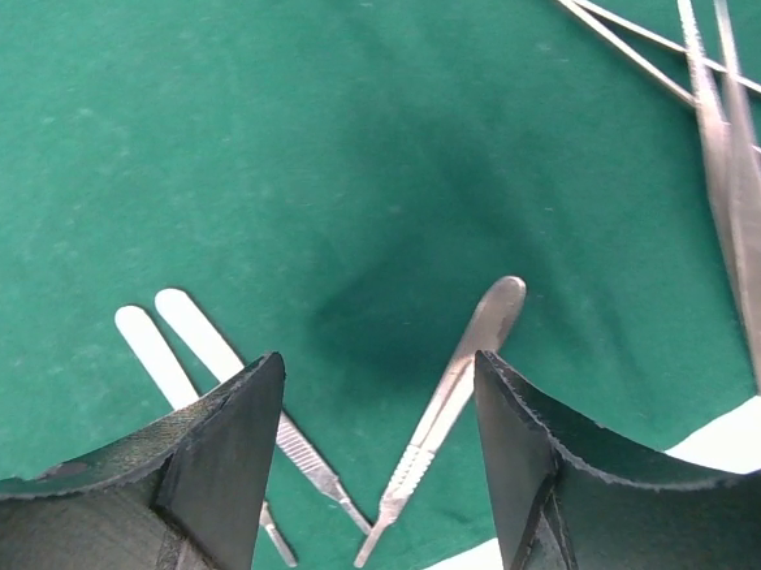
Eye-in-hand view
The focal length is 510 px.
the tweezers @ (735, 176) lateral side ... Right.
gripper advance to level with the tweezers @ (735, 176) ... 2.8 cm.
